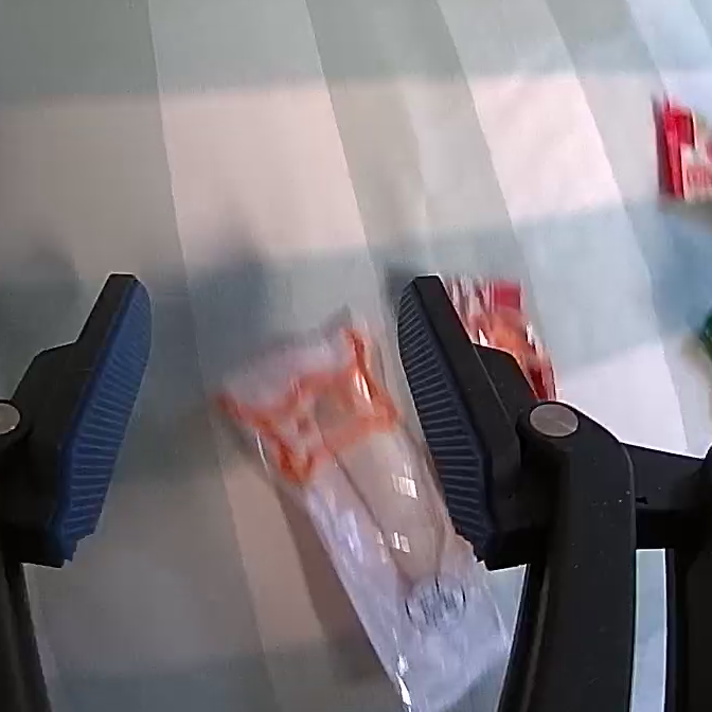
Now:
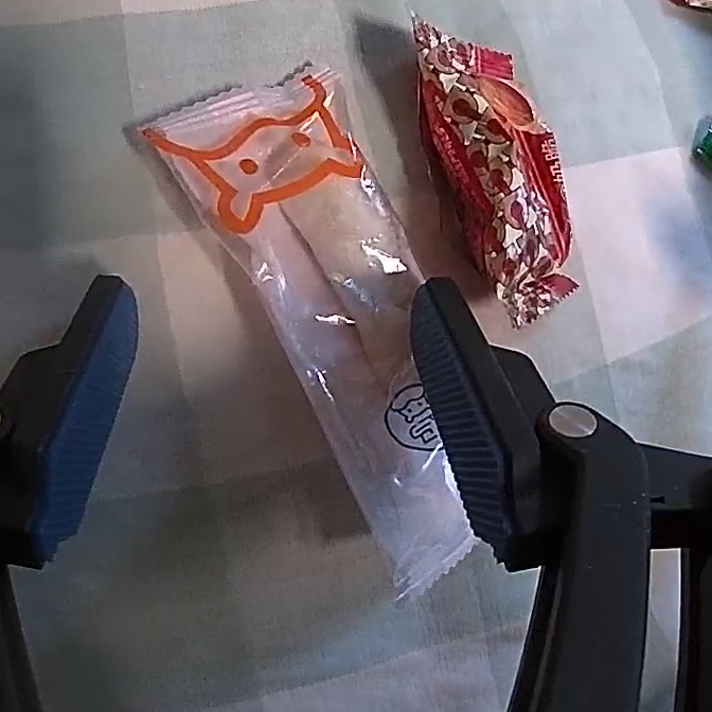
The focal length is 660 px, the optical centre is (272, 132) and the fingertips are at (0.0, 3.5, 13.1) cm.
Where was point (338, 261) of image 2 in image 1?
[373, 497]
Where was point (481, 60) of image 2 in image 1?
[494, 292]
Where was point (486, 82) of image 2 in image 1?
[497, 313]
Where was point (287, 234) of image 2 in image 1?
[333, 480]
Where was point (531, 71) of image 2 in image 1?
[535, 295]
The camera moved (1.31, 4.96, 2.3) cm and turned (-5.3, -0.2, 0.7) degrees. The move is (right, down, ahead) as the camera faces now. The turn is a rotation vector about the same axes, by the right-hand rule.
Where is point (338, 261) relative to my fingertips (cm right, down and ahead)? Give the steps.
Same point in image 1: (373, 497)
Lens distortion: too large to triangulate
Estimated depth ~ 12.7 cm
Right of the camera = (x - centre x) * depth / focal length = (338 - 272) * 12.7 / 660 = 1.3 cm
Down from the camera = (y - centre y) * depth / focal length = (261 - 132) * 12.7 / 660 = 2.5 cm
Offset = (right, down, depth) - fingertips = (1.3, 2.5, 12.7) - (0.0, 3.5, 13.1) = (1.3, -1.0, -0.4) cm
Between the fingers? maybe
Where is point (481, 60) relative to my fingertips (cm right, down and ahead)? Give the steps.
Same point in image 1: (494, 292)
Lens distortion: too large to triangulate
Estimated depth ~ 16.0 cm
Right of the camera ~ 5.3 cm
Down from the camera ~ -1.8 cm
Offset = (right, down, depth) - fingertips = (5.3, -1.8, 16.0) - (0.0, 3.5, 13.1) = (5.3, -5.3, 2.9) cm
Between the fingers? no
